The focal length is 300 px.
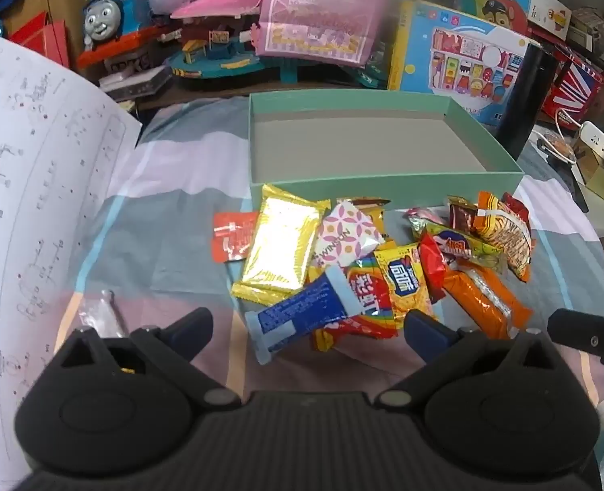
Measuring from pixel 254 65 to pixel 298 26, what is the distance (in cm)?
12.2

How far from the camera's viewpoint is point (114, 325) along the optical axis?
24.5 cm

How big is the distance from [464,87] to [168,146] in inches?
23.14

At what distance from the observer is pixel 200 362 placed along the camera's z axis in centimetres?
24.7

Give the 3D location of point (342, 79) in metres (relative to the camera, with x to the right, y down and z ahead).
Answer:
(0.086, -0.356, 0.567)

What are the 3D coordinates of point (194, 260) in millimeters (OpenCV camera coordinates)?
(-117, 17, 311)

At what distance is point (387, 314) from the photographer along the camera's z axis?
25.0 cm

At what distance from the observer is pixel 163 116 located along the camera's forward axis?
51.6 cm

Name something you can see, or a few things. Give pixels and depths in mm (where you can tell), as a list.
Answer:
- blue packet (304, 309): 250 mm
- empty mint-green box (384, 186): 326 mm
- long orange pack (484, 297): 266 mm
- rainbow candy bag (367, 297): 264 mm
- yellow wafer pack (279, 245): 276 mm
- open white instruction booklet (42, 205)

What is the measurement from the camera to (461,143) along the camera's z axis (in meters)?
0.469

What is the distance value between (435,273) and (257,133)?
35.7 cm

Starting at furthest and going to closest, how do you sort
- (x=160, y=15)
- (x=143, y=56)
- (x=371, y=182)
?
(x=143, y=56)
(x=160, y=15)
(x=371, y=182)

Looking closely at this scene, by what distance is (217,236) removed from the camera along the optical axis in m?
0.315

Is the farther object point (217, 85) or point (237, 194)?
point (217, 85)

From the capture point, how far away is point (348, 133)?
46.7 centimetres

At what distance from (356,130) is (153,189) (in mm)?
338

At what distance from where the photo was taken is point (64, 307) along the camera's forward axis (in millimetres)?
270
